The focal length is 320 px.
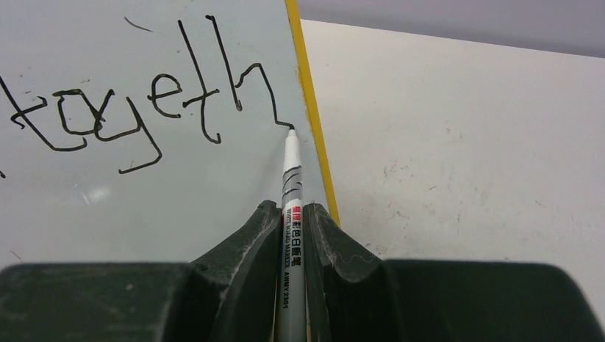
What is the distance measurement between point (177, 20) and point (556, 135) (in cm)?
42.1

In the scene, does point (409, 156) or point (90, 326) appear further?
point (409, 156)

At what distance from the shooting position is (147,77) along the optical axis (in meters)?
0.16

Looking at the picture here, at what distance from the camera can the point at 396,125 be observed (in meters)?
0.39

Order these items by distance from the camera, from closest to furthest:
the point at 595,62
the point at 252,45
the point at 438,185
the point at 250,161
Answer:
1. the point at 252,45
2. the point at 250,161
3. the point at 438,185
4. the point at 595,62

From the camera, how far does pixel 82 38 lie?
146 millimetres

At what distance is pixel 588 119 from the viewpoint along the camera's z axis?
15.07 inches

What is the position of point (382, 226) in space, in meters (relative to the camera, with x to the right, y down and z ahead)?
(0.082, 0.057, 0.327)

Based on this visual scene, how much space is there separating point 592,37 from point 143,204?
575 millimetres

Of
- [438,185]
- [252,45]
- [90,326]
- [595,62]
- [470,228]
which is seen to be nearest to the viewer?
[90,326]

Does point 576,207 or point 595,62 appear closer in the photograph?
point 576,207

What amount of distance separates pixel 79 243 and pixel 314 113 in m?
0.16

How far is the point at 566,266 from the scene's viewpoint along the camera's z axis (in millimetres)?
298

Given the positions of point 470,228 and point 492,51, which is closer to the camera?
point 470,228

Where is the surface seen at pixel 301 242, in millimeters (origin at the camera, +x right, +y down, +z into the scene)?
(0, 26, 117)

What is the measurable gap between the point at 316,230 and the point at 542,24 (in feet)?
1.67

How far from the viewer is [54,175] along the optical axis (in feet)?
0.55

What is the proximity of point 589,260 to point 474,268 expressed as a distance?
0.38 metres

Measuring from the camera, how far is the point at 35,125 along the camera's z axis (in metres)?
0.16

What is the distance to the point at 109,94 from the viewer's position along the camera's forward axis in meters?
0.16

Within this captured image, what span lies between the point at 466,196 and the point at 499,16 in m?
0.28

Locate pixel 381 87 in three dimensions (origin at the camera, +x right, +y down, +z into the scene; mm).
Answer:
(105, -111, 426)

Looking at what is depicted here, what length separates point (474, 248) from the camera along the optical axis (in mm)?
311
